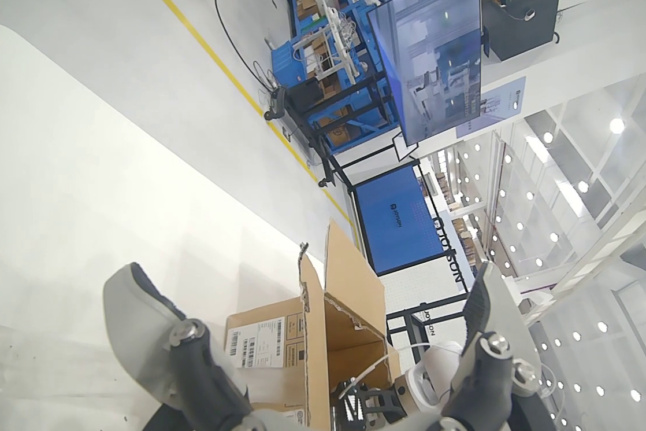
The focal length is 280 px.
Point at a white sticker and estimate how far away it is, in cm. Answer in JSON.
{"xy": [256, 345], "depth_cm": 34.7}
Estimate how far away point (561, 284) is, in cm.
505.4
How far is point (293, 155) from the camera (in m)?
2.589
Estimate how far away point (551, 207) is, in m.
4.818
